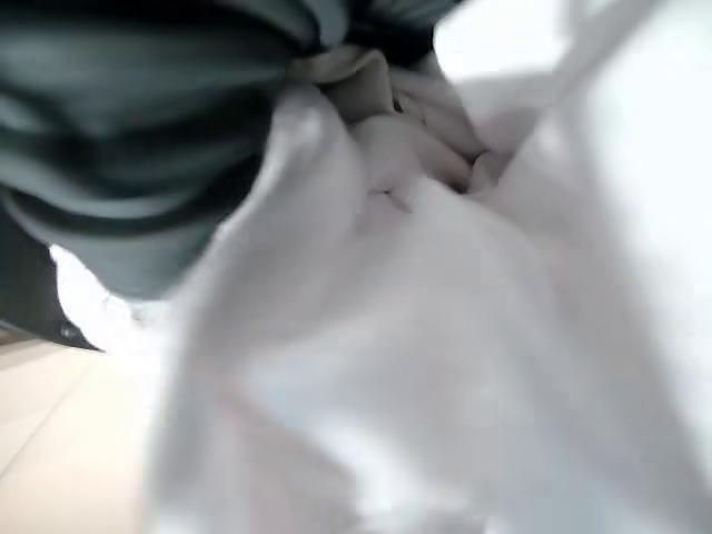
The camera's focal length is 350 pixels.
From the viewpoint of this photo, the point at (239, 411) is 0.077 m away.
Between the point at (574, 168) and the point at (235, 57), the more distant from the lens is the point at (574, 168).
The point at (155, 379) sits 0.073 m from the camera.
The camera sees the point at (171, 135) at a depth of 0.066 m.
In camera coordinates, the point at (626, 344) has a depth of 0.078 m.
